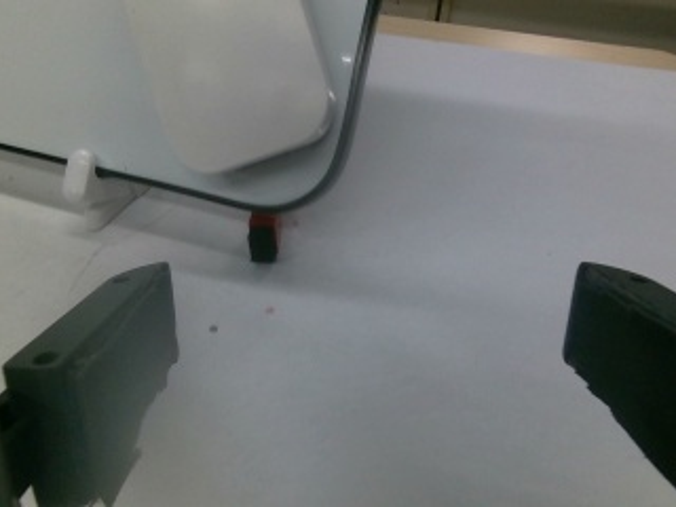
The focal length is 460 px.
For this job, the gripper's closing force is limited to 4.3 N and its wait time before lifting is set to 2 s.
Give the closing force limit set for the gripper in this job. The gripper's closing force is limited to 4.3 N.
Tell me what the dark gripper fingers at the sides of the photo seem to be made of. Dark, rigid plastic.
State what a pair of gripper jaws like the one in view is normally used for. It is normally used for grasping and holding objects.
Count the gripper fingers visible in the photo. Two gripper fingers.
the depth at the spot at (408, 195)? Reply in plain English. Roughly 22.7 centimeters.
